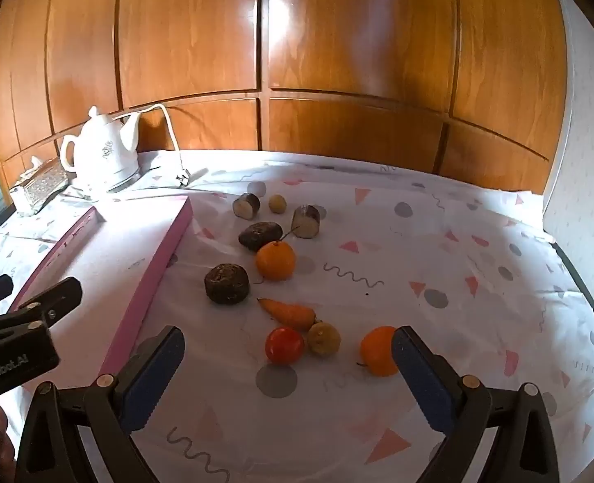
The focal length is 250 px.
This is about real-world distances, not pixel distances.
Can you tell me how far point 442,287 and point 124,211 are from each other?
0.453 meters

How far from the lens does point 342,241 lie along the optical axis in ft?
1.037

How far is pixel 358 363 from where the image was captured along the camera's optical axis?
17.9 centimetres

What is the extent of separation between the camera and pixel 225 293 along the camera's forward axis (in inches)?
8.40

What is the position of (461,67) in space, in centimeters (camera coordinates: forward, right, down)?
(33.9, 34.0, -35.7)

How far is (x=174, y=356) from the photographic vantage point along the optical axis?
89mm

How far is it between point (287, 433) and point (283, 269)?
0.495 feet

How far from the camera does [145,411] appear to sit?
2.31 inches

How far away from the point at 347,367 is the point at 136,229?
0.316 metres

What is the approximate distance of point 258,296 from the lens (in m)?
0.233

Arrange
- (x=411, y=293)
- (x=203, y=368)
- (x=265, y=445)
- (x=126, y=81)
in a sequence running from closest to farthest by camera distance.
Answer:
(x=265, y=445)
(x=203, y=368)
(x=411, y=293)
(x=126, y=81)

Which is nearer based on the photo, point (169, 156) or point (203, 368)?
point (203, 368)

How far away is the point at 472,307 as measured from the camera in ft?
0.744

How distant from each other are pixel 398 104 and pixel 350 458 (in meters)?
0.541

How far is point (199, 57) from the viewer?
0.395 m

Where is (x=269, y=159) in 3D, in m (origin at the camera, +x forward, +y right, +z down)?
(0.498, -0.055, -0.169)

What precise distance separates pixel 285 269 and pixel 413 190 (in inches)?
13.03

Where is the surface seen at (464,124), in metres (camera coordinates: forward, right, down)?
(0.411, 0.362, -0.253)

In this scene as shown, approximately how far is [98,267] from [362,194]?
0.386m

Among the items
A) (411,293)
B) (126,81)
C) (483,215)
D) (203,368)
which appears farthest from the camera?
(126,81)

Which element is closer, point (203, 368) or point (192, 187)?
point (203, 368)

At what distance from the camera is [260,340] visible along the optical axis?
194 millimetres
